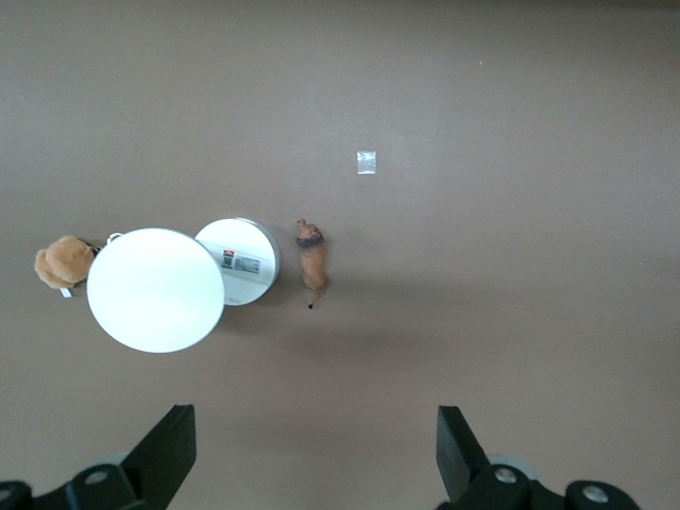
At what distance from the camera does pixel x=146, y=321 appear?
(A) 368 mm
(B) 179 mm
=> A
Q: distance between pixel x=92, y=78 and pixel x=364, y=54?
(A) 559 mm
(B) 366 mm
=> B
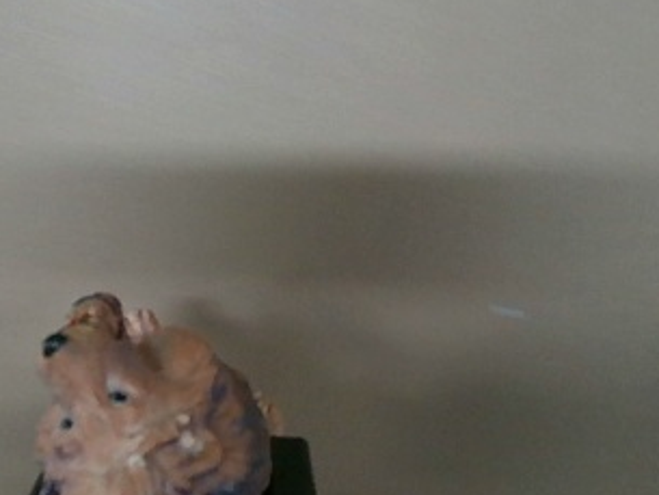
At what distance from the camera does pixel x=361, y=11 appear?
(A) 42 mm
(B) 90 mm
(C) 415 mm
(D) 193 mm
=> D
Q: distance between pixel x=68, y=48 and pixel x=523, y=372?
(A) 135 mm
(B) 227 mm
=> A
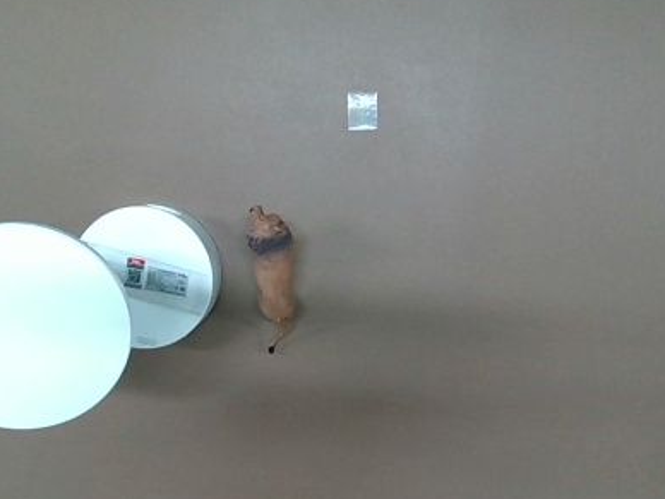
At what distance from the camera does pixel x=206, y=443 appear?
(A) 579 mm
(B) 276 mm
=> A
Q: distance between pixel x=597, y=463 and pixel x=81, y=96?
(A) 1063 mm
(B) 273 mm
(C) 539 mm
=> C
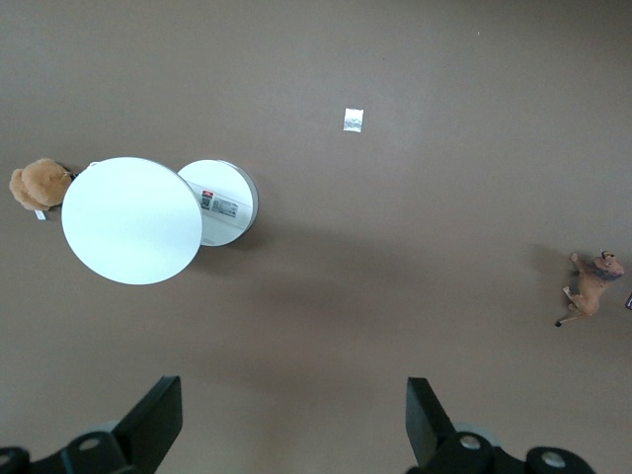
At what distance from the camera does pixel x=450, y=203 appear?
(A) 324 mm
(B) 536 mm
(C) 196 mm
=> B
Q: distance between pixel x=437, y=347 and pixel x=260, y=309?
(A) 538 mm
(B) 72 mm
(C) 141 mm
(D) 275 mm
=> D
